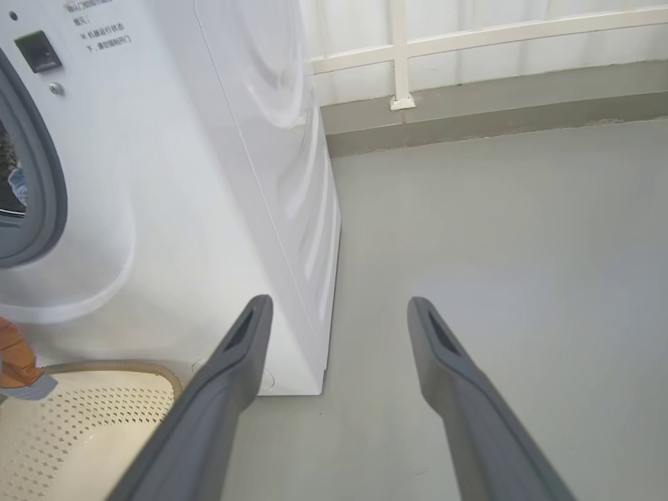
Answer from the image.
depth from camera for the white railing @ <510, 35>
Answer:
Somewhere near 764 mm.
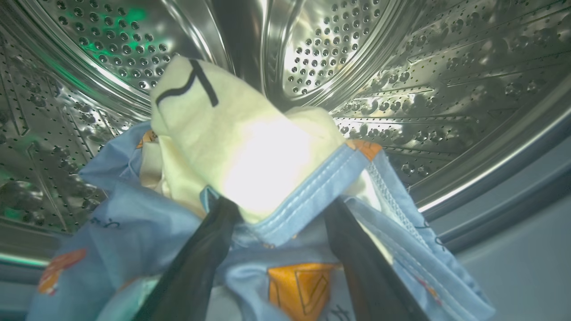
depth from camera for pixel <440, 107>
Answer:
Somewhere near 245 mm.
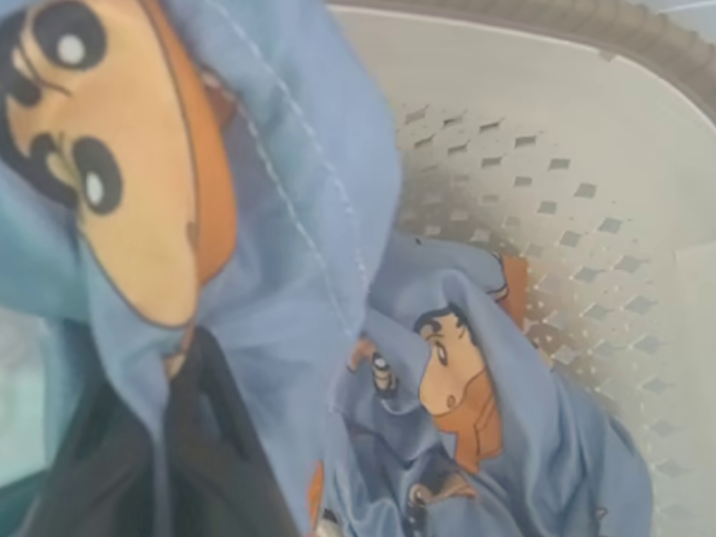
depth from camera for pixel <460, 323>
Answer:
Somewhere near 227 mm.
